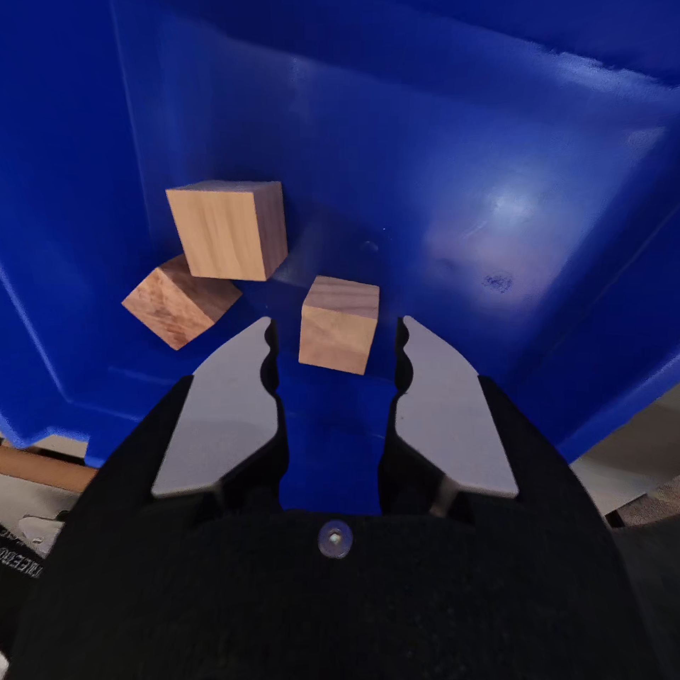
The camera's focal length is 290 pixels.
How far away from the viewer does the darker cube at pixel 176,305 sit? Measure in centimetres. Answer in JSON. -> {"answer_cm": 15.4}
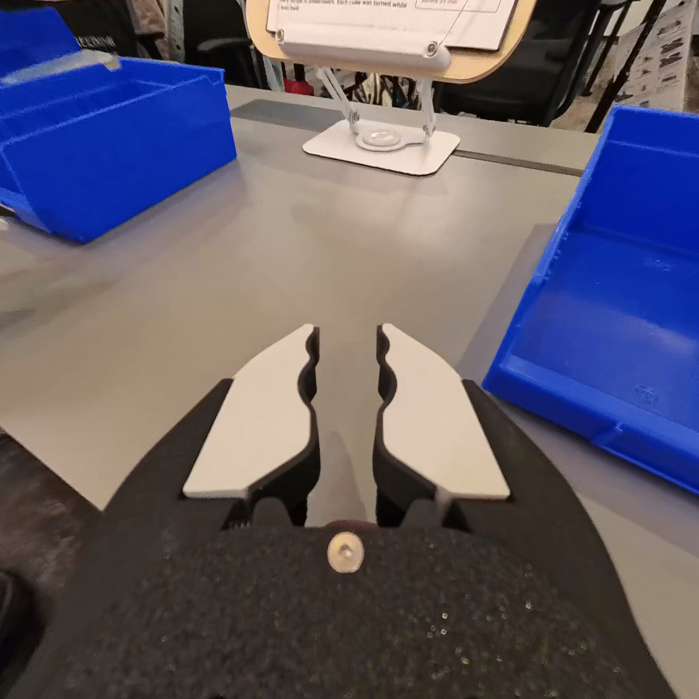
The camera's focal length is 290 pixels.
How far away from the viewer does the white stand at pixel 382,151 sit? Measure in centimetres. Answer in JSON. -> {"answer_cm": 46.2}
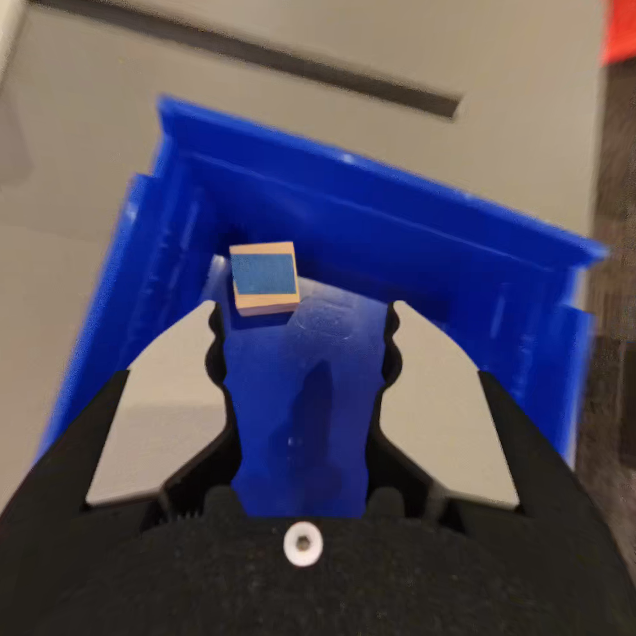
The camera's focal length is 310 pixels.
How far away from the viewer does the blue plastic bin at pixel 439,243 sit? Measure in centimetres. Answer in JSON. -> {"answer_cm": 18.1}
